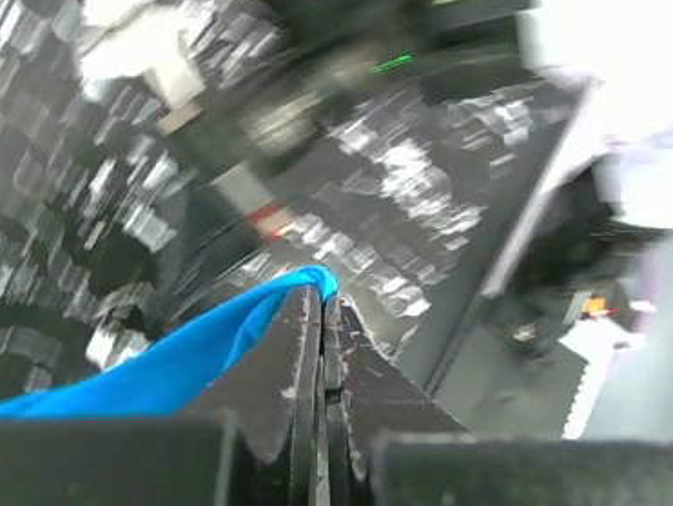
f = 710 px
Depth-wise, the spot at (167, 262) or the spot at (73, 80): which comes first? Format: JSON Answer: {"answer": "spot at (167, 262)"}
How far is it from the spot at (73, 80) over to the spot at (329, 75)? [centimeters] Format: JSON Answer: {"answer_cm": 33.7}
Tell me: the spot at (42, 69) or the spot at (311, 303), which is nearer the camera? Format: JSON Answer: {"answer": "spot at (311, 303)"}
depth from camera for the spot at (329, 75)
[centimeters] Format: JSON Answer: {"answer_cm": 38.9}
I'd like the distance from the camera to the spot at (285, 323). [centimeters] Format: JSON Answer: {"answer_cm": 11.8}
depth of the spot at (51, 86)
[centimeters] Format: JSON Answer: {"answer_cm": 61.6}
